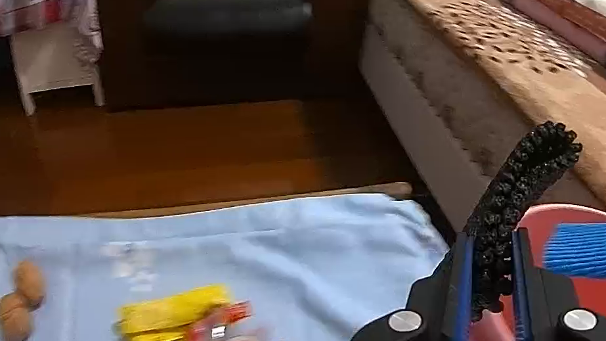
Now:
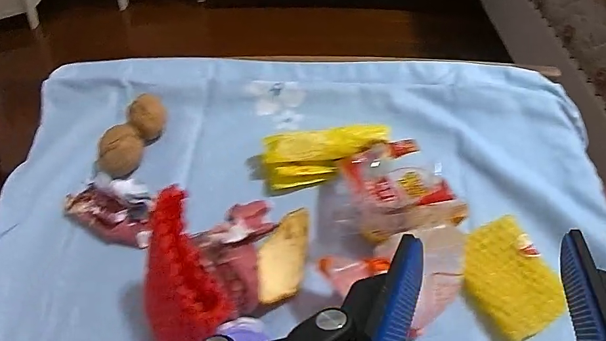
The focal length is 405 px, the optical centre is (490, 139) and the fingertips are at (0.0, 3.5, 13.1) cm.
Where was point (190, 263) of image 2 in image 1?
out of view
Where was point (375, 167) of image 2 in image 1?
[216, 334]
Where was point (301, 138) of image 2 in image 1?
[149, 307]
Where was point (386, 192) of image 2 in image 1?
out of view
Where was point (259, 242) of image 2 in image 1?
out of view
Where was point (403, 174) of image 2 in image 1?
out of view
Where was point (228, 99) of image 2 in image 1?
[91, 261]
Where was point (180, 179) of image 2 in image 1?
out of view
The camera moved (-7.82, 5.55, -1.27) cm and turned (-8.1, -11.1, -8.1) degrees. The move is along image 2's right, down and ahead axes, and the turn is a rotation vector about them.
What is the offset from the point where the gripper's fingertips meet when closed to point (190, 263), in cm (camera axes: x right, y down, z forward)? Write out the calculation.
Match in image 1: out of view, so can't triangulate
Depth ≈ 12.5 cm
Right of the camera ≈ -12.1 cm
Down from the camera ≈ 5.0 cm
Offset = (right, down, depth) - fingertips = (-12.1, 5.0, 12.5) - (0.0, 3.5, 13.1) = (-12.1, 1.5, -0.6) cm
Would the fingertips close on that exact spot? no
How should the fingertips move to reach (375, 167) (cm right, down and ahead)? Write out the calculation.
Match in image 1: (216, 334)
Lens distortion: too large to triangulate
Depth ≈ 25.3 cm
Right of the camera ≈ -7.4 cm
Down from the camera ≈ 1.8 cm
Offset = (right, down, depth) - fingertips = (-7.4, 1.8, 25.3) - (0.0, 3.5, 13.1) = (-7.4, -1.7, 12.2) cm
Would the fingertips close on that exact spot? no
